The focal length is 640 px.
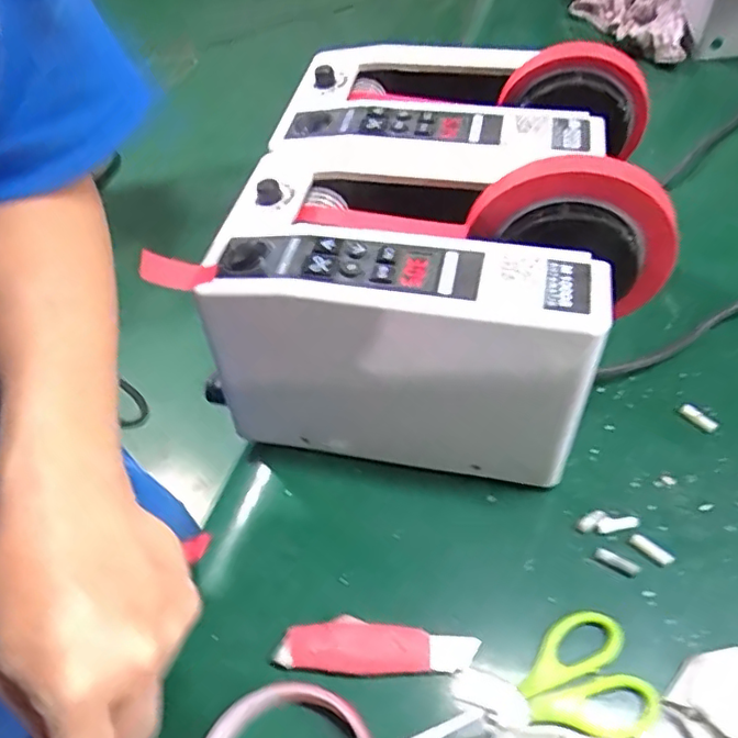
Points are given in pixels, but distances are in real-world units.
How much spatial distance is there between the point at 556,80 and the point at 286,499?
1.081 ft

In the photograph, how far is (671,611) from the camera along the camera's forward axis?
34.8 centimetres

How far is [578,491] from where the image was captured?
0.40 meters

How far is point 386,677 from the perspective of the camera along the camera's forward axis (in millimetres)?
335

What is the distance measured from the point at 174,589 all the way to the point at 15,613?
0.170 ft

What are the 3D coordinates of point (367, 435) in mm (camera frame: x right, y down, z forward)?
(-1, 41, 389)

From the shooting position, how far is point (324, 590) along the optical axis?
36.8cm

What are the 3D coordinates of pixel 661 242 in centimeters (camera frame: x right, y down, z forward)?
(15.2, -6.6, 33.1)

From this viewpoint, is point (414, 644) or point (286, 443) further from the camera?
point (286, 443)

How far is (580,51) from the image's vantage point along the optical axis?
420 millimetres

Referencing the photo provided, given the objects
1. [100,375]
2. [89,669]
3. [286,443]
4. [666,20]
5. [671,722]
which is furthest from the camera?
[666,20]

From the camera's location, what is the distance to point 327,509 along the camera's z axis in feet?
1.30

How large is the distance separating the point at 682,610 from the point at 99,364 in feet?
1.06

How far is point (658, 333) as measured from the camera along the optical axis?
476 mm

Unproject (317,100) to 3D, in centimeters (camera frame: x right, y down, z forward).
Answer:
(-3.5, -18.6, 44.2)

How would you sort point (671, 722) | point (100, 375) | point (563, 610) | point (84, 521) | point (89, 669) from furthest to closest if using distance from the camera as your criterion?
1. point (563, 610)
2. point (671, 722)
3. point (100, 375)
4. point (84, 521)
5. point (89, 669)

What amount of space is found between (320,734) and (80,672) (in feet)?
0.53

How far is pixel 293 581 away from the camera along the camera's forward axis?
373 millimetres

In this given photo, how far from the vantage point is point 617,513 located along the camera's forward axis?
38.3 cm

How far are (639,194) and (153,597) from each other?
289mm

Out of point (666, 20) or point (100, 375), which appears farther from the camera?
point (666, 20)

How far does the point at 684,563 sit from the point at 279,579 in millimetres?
232

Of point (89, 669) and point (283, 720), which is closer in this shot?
point (89, 669)
